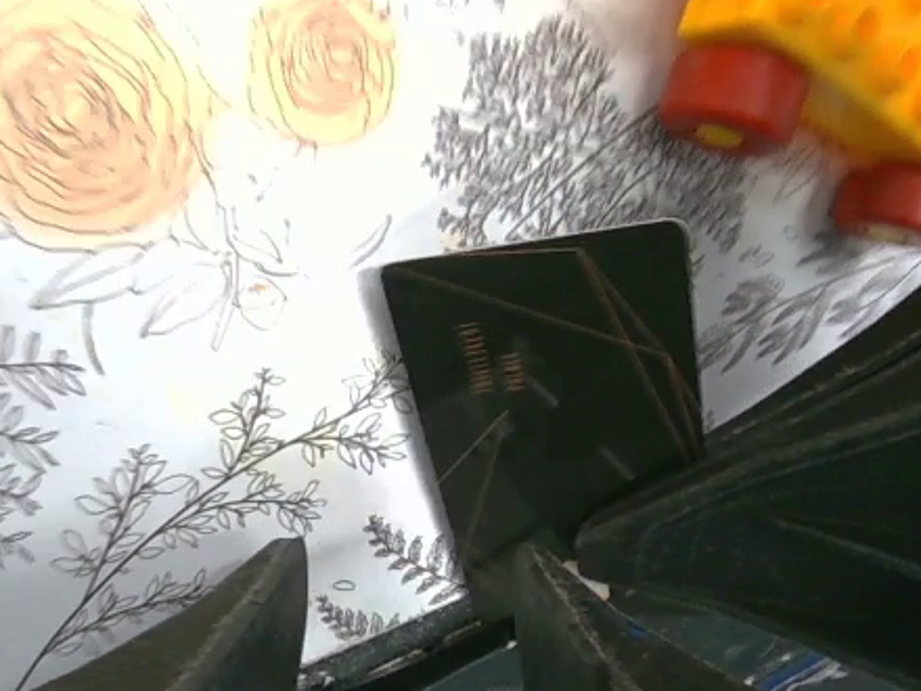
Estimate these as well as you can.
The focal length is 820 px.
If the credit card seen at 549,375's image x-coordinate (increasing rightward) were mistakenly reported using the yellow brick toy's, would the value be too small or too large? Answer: too large
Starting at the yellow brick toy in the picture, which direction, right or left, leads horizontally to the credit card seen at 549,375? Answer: left
